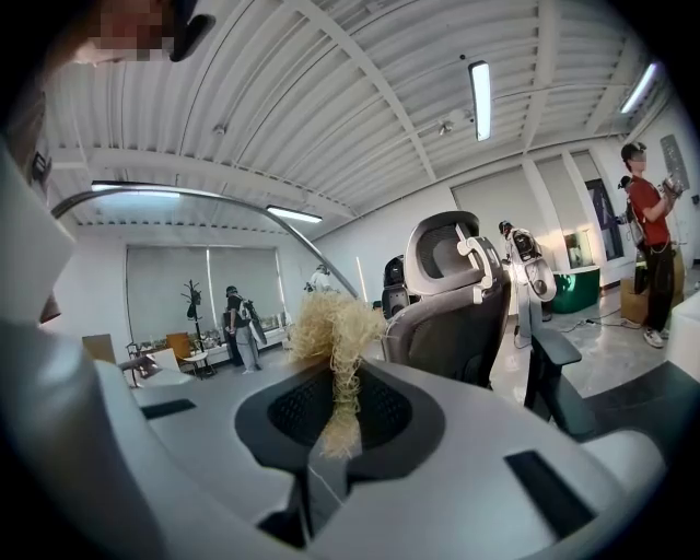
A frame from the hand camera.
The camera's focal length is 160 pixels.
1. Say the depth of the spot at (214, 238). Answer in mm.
2990
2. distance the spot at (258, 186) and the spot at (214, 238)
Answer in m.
1.938
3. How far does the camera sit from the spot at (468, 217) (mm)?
373
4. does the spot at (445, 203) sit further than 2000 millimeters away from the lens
Yes
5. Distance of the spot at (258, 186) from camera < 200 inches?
Yes
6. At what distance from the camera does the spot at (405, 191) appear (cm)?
308.6
